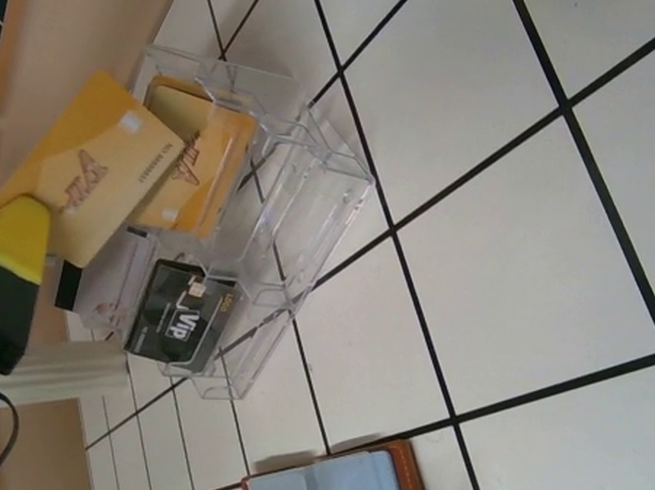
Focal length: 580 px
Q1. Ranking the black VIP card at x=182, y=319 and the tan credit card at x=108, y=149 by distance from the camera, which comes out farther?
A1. the black VIP card

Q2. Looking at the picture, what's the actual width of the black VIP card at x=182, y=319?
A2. about 6 cm

